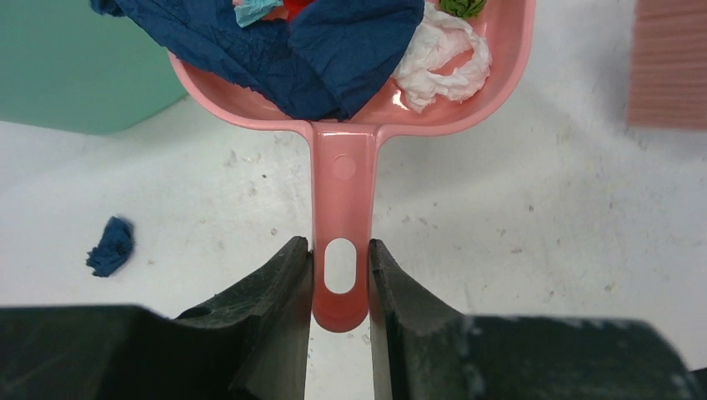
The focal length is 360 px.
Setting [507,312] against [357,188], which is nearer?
[357,188]

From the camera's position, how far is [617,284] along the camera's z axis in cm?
35.1

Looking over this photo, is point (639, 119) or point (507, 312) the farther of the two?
point (507, 312)

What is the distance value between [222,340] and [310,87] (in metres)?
0.12

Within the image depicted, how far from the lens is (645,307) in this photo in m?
0.35

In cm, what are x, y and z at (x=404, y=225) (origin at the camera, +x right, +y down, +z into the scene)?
(5.4, 2.1, 36.5)

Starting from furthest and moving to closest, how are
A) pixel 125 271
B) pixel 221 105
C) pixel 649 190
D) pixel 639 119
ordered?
pixel 125 271, pixel 649 190, pixel 639 119, pixel 221 105

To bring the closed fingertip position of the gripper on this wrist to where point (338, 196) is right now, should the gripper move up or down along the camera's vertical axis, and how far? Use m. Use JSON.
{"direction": "up", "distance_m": 0.020}

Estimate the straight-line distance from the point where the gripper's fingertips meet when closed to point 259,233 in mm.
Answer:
243

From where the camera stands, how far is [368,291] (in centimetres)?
14.3

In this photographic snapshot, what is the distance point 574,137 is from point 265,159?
310 millimetres

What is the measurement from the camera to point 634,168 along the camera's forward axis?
35.0cm

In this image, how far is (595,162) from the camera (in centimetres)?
35.2

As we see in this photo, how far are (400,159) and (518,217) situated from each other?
13.0 cm

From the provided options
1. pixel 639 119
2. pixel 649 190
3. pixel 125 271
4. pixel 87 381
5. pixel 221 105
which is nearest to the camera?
pixel 87 381

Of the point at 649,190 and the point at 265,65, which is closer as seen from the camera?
the point at 265,65

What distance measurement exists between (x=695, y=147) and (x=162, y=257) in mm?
547

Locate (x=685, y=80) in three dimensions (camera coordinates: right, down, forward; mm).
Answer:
(249, -92, 266)

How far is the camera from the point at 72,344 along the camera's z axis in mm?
32

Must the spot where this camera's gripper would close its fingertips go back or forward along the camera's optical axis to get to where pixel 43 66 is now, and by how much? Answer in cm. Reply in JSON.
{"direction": "forward", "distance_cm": 7.5}

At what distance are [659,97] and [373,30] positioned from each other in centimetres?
28.3

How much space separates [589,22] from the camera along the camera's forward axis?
351mm

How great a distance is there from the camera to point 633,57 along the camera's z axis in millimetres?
280

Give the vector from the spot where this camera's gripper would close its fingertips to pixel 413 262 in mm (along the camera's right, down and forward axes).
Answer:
(67, 41, 215)

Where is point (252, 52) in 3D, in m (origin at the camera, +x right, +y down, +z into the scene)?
(-0.037, -0.057, 0.135)

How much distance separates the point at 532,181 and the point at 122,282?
1.444 feet

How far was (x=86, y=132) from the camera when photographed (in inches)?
13.93
